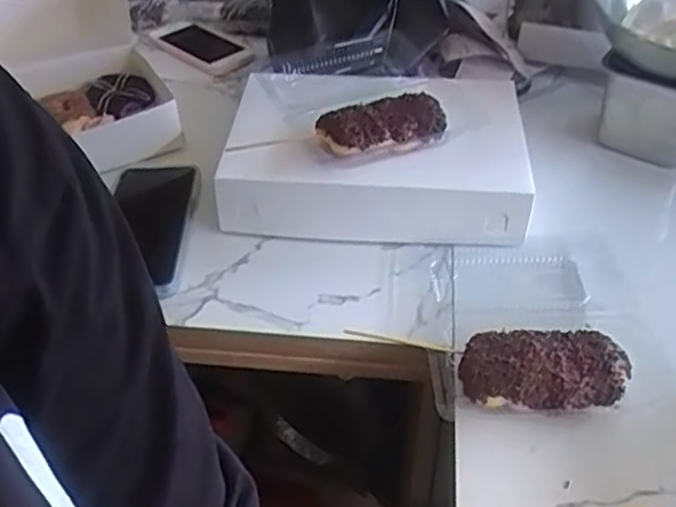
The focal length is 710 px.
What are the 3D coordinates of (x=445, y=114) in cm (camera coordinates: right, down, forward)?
(9.4, -12.2, 62.0)

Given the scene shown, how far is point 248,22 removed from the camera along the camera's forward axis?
2.957 feet

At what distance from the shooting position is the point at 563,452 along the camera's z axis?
470 millimetres

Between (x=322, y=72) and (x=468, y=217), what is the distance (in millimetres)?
233

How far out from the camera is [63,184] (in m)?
0.220

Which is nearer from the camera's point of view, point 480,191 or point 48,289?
point 48,289

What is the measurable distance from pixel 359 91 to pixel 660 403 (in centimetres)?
36.6

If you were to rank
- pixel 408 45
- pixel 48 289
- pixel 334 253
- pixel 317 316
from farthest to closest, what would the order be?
pixel 408 45, pixel 334 253, pixel 317 316, pixel 48 289

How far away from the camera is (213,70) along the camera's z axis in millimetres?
845

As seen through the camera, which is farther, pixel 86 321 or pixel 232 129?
pixel 232 129

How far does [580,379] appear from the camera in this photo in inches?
19.00

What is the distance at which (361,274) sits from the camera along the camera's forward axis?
23.75 inches

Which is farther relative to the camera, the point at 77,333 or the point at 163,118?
the point at 163,118

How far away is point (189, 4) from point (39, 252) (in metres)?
0.786

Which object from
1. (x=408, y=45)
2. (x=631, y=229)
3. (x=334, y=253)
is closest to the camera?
(x=334, y=253)

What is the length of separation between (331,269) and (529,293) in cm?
16.8

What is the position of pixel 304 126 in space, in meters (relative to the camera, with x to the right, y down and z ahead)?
(-0.030, -0.112, 0.622)

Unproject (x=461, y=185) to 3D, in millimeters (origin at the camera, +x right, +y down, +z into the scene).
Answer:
(104, -58, 598)

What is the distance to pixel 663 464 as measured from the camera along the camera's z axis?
459 mm

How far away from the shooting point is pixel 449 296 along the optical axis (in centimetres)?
57.9

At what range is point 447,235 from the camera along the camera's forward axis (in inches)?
23.99

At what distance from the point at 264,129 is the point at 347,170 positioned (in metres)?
0.087

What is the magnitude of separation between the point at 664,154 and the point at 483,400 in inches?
14.16
